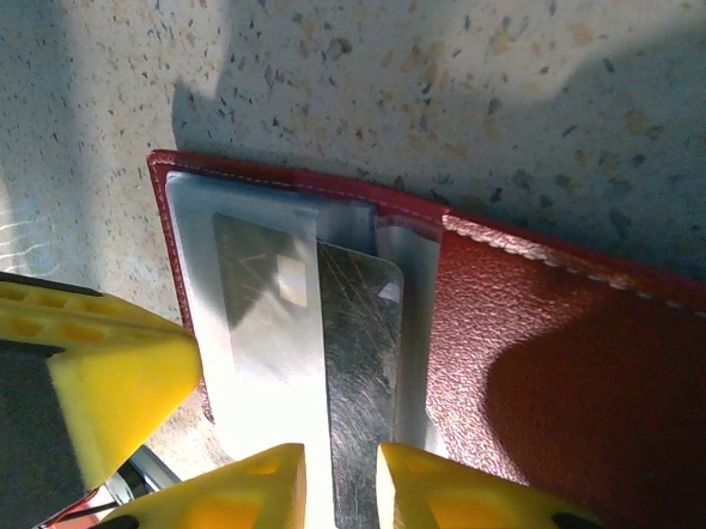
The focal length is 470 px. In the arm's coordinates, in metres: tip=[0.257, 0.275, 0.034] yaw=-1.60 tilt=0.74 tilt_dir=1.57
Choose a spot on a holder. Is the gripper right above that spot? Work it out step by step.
Holder: at (524, 335)
Going straight down, the gripper lands at: (385, 427)
Offset right in the image ≈ 0.024 m
Offset up in the image ≈ 0.033 m
Image right, in the arm's axes = (cos(yaw), sin(yaw)) = (cos(-1.60), sin(-1.60)) = (-0.029, -1.000)
Image up, in the arm's axes = (-sin(yaw), cos(yaw)) = (1.000, -0.029)
Move = offset right * image right + offset up * image up = 0.024 * (-0.029, -1.000) + 0.033 * (1.000, -0.029) = (0.032, -0.025) m
Goal = tip + move = (0.257, 0.275) + (0.032, -0.025) = (0.289, 0.250) m
Distance to move = sqrt(0.032^2 + (-0.025)^2) = 0.041 m
Lined up (within 0.02 m)? 0.041 >= 0.02, so no
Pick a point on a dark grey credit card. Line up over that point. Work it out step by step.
Dark grey credit card: at (363, 347)
Going straight down, the gripper lands at: (385, 427)
Offset right in the image ≈ -0.007 m
Offset up in the image ≈ 0.018 m
Image right, in the arm's axes = (cos(yaw), sin(yaw)) = (cos(-1.60), sin(-1.60)) = (-0.029, -1.000)
Image up, in the arm's axes = (-sin(yaw), cos(yaw)) = (1.000, -0.029)
Move = offset right * image right + offset up * image up = -0.007 * (-0.029, -1.000) + 0.018 * (1.000, -0.029) = (0.018, 0.006) m
Goal = tip + move = (0.257, 0.275) + (0.018, 0.006) = (0.275, 0.281) m
Distance to move = sqrt(0.018^2 + 0.006^2) = 0.019 m
Already lined up (within 0.02 m)? 0.019 < 0.02, so yes
